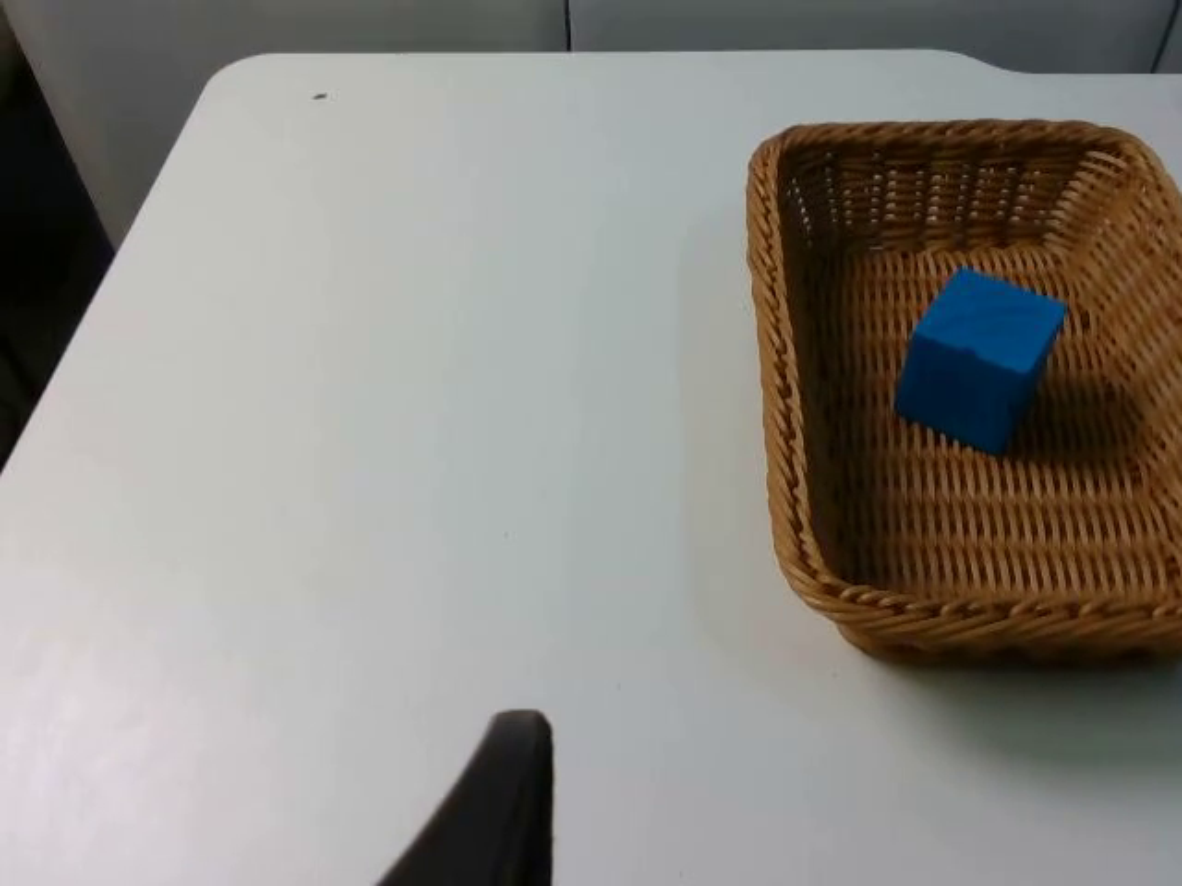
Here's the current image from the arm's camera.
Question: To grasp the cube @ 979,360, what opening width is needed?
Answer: 2 inches.

